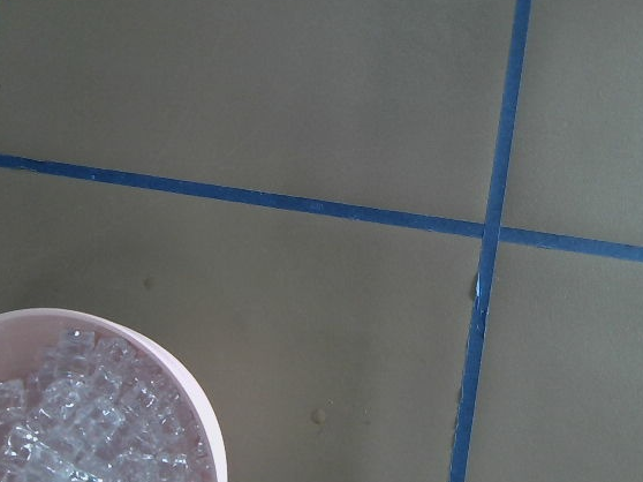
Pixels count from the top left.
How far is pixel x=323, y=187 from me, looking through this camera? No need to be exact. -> It's 38 cm away.
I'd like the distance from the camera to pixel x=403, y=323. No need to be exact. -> It's roughly 36 cm from the lens.
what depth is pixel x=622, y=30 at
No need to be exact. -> I'd say 37 cm.
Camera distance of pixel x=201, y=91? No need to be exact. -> Close to 40 cm.
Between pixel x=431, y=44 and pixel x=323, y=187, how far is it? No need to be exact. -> Looks like 13 cm.
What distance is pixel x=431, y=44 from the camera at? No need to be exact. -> Roughly 38 cm.
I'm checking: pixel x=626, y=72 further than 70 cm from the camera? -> no
